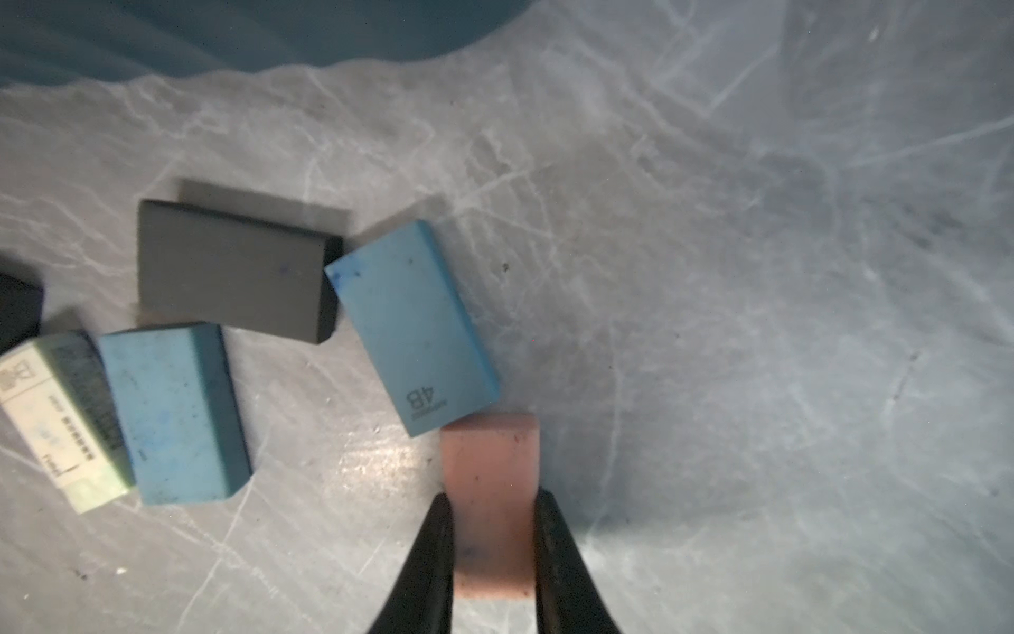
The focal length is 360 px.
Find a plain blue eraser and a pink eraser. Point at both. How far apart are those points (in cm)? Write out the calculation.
Plain blue eraser: pixel (392, 282), depth ~ 8.2 cm
Pink eraser: pixel (491, 443), depth ~ 8.7 cm
Difference across the image ~ 4.3 cm
Depth difference = 8.7 - 8.2 = 0.5 cm
Distance = sqrt(difference across the image**2 + depth difference**2) = sqrt(4.3**2 + 0.5**2) = 4.3 cm
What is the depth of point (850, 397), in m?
0.091
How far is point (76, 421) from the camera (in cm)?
9.0
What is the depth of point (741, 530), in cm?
9.9
